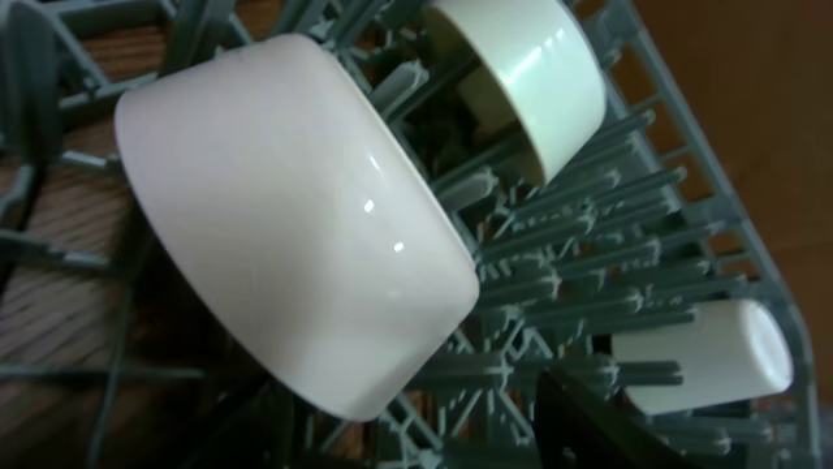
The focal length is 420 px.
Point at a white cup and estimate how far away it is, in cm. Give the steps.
Position in the image: (307, 235)
Endpoints: (198, 292), (401, 150)
Size in the image = √((401 - 198)² + (292 - 150)²) = 248 px
Physical size ≈ 5.0 cm
Depth = focal length × physical size / size in the image = 420 × 5.0 / 248 = 8.5 cm
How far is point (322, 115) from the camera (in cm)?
8.7
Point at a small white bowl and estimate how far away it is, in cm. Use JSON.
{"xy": [536, 85], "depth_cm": 19.1}
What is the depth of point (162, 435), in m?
0.156
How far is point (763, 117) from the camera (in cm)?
42.3
